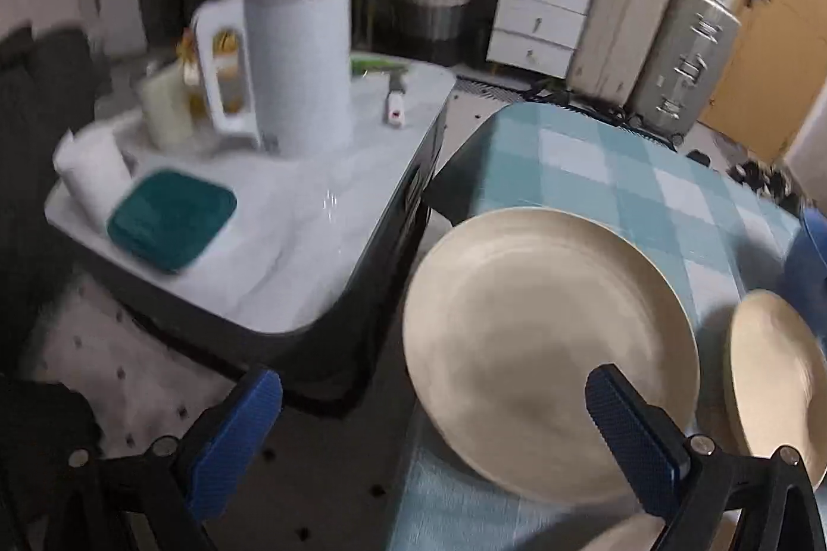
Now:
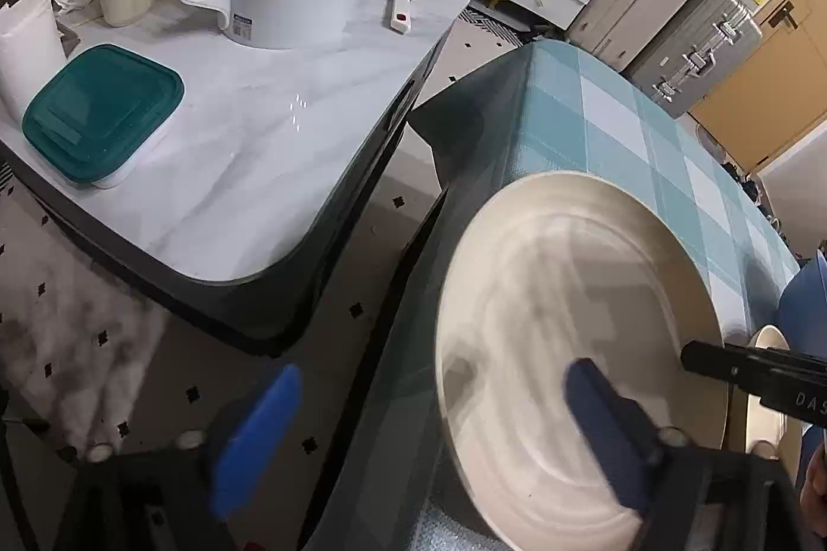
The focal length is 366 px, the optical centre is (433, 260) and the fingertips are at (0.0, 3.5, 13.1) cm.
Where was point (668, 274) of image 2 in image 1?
[629, 273]
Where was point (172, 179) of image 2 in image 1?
[237, 264]
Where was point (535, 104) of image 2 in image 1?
[494, 164]
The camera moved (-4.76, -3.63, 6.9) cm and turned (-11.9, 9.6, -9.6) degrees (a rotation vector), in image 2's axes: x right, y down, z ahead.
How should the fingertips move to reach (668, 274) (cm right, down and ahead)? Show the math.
Same point in image 1: (629, 273)
Lens distortion: too large to triangulate
Depth ≈ 18.9 cm
Right of the camera ≈ 14.3 cm
Down from the camera ≈ 0.8 cm
From the fingertips = (right, down, depth) - fingertips = (14.3, 0.8, 18.9) - (0.0, 3.5, 13.1) = (14.3, -2.7, 5.8) cm
Between the fingers? no
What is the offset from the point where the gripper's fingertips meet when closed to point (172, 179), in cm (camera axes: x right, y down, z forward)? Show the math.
Same point in image 1: (237, 264)
Lens distortion: too large to triangulate
Depth ≈ 20.8 cm
Right of the camera ≈ -18.6 cm
Down from the camera ≈ -5.8 cm
From the fingertips = (right, down, depth) - fingertips = (-18.6, -5.8, 20.8) - (0.0, 3.5, 13.1) = (-18.6, -9.3, 7.7) cm
Between the fingers? no
